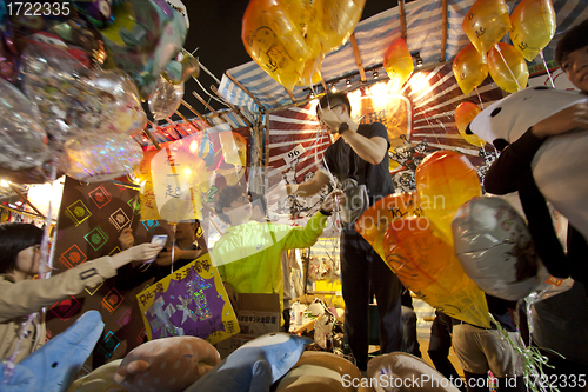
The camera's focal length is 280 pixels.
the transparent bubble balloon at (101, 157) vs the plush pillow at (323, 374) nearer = plush pillow
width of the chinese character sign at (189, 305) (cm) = 47.9
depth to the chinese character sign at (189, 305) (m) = 1.416
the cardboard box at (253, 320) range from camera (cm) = 156.9
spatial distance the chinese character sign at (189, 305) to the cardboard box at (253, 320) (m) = 0.370
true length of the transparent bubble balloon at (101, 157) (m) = 0.388
